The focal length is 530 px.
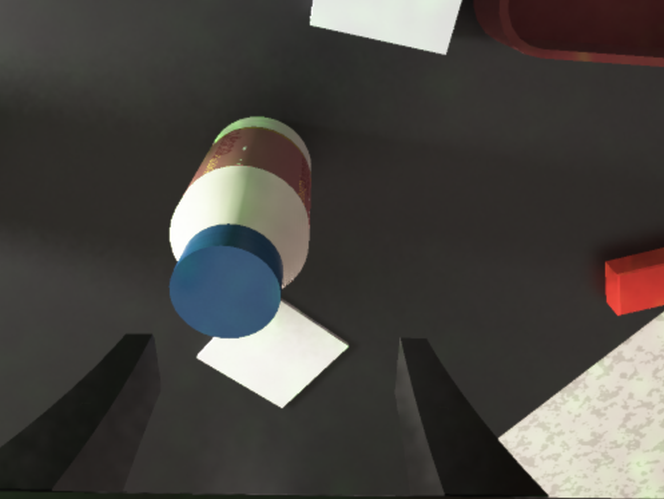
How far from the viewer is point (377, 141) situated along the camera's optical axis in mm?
228

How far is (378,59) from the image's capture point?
0.212m

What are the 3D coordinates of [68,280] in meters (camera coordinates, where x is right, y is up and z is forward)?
(-0.127, -0.015, 0.257)

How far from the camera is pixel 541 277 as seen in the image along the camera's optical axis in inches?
10.33

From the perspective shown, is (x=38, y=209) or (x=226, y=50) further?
(x=38, y=209)

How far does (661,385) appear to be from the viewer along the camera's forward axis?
0.980ft

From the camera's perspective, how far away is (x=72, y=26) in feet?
0.667

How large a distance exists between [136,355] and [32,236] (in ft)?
0.536

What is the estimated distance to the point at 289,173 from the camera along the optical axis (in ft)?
0.594

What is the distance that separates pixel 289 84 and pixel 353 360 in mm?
146

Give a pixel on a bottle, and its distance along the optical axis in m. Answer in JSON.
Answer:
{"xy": [242, 229], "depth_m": 0.147}

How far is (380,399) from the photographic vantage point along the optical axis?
0.979ft

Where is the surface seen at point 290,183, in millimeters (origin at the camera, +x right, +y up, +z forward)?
(-14, 21, 175)

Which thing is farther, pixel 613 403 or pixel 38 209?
pixel 613 403

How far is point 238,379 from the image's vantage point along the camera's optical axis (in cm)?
28.6

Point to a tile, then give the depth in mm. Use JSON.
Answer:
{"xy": [277, 355], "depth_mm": 279}

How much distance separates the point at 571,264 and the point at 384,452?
155 millimetres

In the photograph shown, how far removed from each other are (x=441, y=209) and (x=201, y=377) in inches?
6.14

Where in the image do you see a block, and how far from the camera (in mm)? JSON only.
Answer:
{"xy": [639, 281], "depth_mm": 249}

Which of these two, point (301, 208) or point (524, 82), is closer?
point (301, 208)
